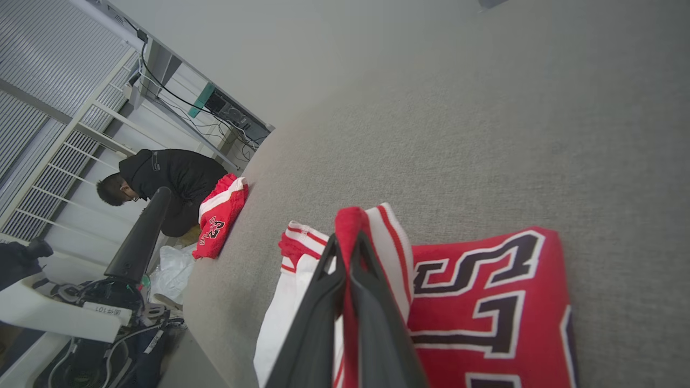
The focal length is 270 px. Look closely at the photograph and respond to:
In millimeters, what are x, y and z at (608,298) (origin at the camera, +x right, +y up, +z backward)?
(108, -34, -104)

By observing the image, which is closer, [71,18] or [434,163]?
[434,163]

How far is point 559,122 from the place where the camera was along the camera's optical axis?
0.15 metres

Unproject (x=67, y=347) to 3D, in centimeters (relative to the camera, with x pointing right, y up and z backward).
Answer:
(-19.8, -9.5, -18.0)

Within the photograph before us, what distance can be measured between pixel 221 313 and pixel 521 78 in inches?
16.19

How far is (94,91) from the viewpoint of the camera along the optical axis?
2088mm

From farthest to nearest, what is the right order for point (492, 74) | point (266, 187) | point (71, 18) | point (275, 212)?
1. point (71, 18)
2. point (266, 187)
3. point (275, 212)
4. point (492, 74)

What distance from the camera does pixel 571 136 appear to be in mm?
141

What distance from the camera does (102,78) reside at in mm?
2111

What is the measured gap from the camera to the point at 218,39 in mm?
840

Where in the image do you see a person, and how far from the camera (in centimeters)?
[161, 177], 175.9 centimeters

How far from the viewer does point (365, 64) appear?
727mm

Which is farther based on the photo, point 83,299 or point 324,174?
point 324,174

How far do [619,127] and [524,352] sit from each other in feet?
0.40

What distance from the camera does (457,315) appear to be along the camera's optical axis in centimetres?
12.4

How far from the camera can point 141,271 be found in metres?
0.20

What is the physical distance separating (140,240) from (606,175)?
11.79 inches

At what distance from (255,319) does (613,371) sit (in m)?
0.28
